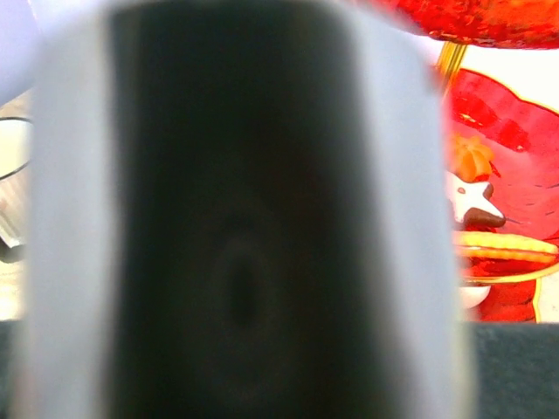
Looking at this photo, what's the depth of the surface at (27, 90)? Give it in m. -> Around 0.575 m.
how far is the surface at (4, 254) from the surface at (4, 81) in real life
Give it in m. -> Somewhere around 0.405 m.
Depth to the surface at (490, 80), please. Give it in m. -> 0.276 m from the camera.
